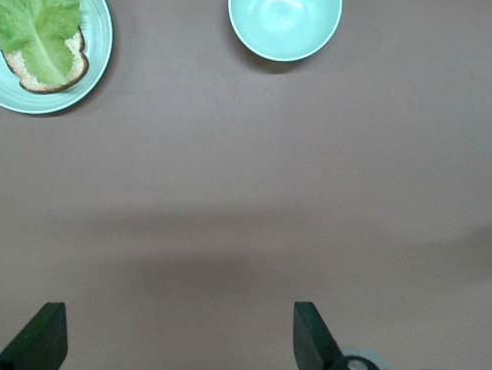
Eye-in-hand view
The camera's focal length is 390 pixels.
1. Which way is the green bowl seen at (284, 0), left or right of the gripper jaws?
right
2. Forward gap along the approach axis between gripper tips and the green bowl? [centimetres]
35.5
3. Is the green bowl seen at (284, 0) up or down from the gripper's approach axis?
up
